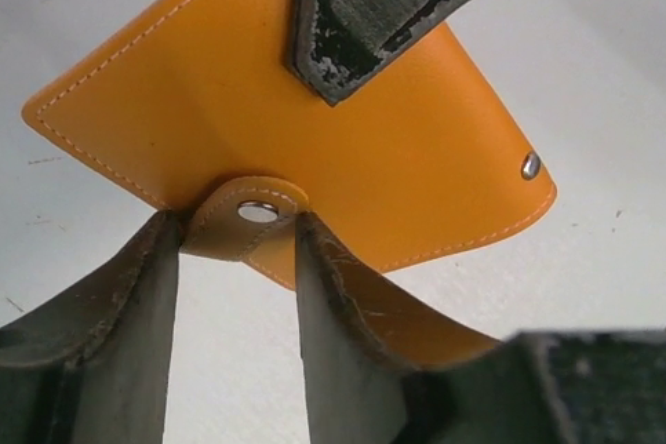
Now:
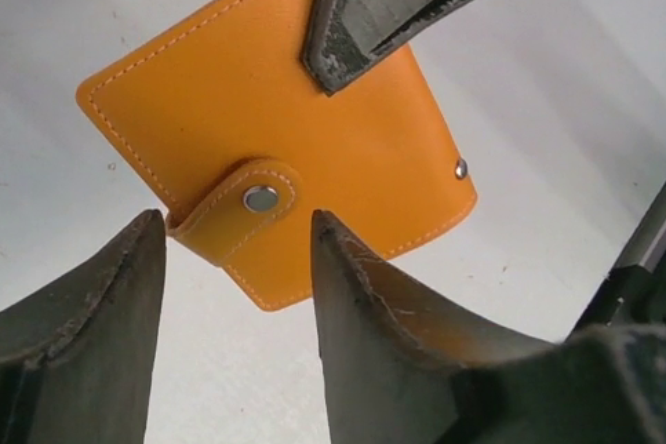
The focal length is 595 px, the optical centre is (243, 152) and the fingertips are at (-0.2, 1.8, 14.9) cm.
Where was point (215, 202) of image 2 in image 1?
[209, 214]
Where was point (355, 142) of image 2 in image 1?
[374, 151]
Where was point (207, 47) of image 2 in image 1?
[164, 54]
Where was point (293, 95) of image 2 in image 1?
[282, 105]
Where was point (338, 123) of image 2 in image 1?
[348, 132]
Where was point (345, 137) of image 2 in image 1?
[359, 146]
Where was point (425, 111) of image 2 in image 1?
[476, 100]
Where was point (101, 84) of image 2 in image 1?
[47, 103]
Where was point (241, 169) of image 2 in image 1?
[225, 186]
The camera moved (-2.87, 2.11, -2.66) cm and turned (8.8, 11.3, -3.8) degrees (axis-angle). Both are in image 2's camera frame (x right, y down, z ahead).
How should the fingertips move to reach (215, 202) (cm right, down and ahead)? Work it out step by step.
Same point in image 1: (209, 214)
Lens distortion: small
Corrected for the turn = (209, 214) rotated by (-8.8, -11.3, 3.8) degrees = (78, 306)
Shift in x = 78 − 215 = -137 px
Pixels from centre = 78 − 243 = -165 px
Depth = (focal length × move right − pixels from centre × move ahead) / shift = (595 × (-2.87) − (-165) × (-2.66)) / (-137) = (-1707.65 − 438.9) / (-137) = -2146.55 / (-137) = 15.7 cm
Right of the camera = (x − centre x) × depth / focal length = (215 − 243) × 15.7 / 595 = -0.7 cm
Down from the camera = (y − centre y) × depth / focal length = (202 − 152) × 15.7 / 595 = 1.3 cm
From the fingertips = (right, down, depth) − fingertips = (-0.7, 1.3, 15.7) − (-0.2, 1.8, 14.9) = (-0.5, -0.5, 0.8) cm
Between the fingers? maybe
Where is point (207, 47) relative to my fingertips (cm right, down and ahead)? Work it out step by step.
Same point in image 1: (164, 54)
Lens distortion: small
Corrected for the turn = (164, 54) rotated by (-8.8, -11.3, 3.8) degrees = (46, 135)
Shift in x = 46 − 207 = -161 px
Pixels from centre = 46 − 243 = -197 px
Depth = (focal length × move right − pixels from centre × move ahead) / shift = (595 × (-2.87) − (-197) × (-2.66)) / (-161) = (-1707.65 − 524.02) / (-161) = -2231.67 / (-161) = 13.9 cm
Right of the camera = (x − centre x) × depth / focal length = (207 − 243) × 13.9 / 595 = -0.8 cm
Down from the camera = (y − centre y) × depth / focal length = (47 − 152) × 13.9 / 595 = -2.5 cm
From the fingertips = (right, down, depth) − fingertips = (-0.8, -2.5, 13.9) − (-0.2, 1.8, 14.9) = (-0.6, -4.3, -1.0) cm
Between the fingers? no
